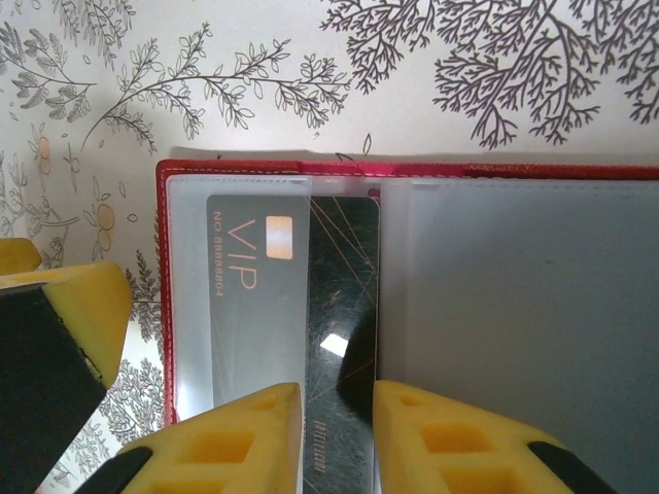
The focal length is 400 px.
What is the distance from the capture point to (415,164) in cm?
9.1

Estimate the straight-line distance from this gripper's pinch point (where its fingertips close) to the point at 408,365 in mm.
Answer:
19

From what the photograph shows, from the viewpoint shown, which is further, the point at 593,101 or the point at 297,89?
the point at 297,89

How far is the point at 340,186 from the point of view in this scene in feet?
0.332

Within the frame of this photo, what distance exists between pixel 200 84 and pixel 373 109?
6.3 cm

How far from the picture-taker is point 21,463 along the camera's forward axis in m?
0.097

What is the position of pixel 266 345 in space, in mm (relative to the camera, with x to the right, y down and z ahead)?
(-20, 29, 119)

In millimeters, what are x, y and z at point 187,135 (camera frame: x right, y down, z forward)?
(-48, -37, 133)

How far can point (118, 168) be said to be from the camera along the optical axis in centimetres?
15.7

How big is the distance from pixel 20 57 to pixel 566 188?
9.34 inches

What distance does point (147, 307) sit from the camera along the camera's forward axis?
0.517ft

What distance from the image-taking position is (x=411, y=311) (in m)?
0.095

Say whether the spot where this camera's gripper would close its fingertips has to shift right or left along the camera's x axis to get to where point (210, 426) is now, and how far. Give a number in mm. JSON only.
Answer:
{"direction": "left", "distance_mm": 23}

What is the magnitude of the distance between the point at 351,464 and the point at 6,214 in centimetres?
23.0

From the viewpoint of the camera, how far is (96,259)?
6.88 inches

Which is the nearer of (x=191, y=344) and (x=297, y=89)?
(x=297, y=89)

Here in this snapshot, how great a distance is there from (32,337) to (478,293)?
107mm

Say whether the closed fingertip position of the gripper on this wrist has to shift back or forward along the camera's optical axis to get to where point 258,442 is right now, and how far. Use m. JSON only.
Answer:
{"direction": "back", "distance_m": 0.028}

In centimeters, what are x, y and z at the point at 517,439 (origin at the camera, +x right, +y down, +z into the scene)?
(3.0, 3.1, 6.4)

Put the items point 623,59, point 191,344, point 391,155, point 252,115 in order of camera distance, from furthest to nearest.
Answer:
point 191,344
point 252,115
point 391,155
point 623,59

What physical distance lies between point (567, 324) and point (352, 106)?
2.69 inches

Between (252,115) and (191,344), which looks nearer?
(252,115)

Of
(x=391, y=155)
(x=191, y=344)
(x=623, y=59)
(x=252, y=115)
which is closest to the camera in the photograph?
(x=623, y=59)

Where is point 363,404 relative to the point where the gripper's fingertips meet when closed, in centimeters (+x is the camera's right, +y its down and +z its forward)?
(0.7, 0.6, 1.1)

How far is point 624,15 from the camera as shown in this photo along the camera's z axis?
7.0 centimetres

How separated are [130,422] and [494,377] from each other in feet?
0.529

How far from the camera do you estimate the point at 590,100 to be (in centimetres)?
7.3
